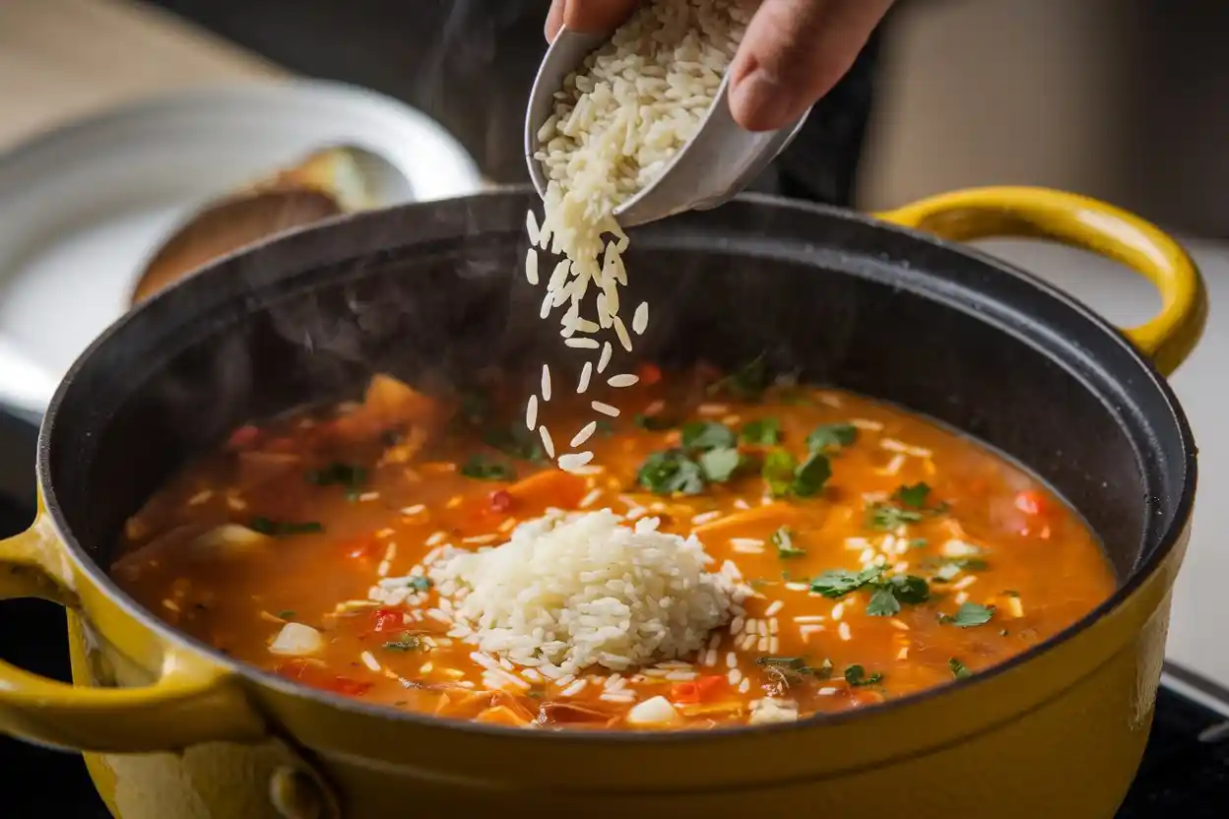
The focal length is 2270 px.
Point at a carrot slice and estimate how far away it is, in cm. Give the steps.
Pixel: (549, 489)
Opposite edges: (506, 490), (584, 489)
Span in pixels = √((584 − 506)² + (490 − 489)²) = 78 px
Physical span ≈ 2.1 cm
Depth = focal length × physical span / span in pixels = 2270 × 2.1 / 78 = 61.1 cm
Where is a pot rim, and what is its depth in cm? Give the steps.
Pixel: (638, 735)
Opposite edges: (62, 537), (1189, 477)
Span in pixels = √((1189 − 62)² + (537 − 477)²) = 1129 px
Physical span ≈ 22.8 cm
Depth = focal length × physical span / span in pixels = 2270 × 22.8 / 1129 = 45.8 cm
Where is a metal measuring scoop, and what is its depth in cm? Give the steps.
Pixel: (692, 161)
Opposite edges: (530, 93), (753, 178)
Span in pixels = √((753 − 530)² + (178 − 93)²) = 239 px
Physical span ≈ 5.7 cm
Depth = focal length × physical span / span in pixels = 2270 × 5.7 / 239 = 54.1 cm
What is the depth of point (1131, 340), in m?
0.554
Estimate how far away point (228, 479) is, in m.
0.629
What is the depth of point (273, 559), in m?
0.595
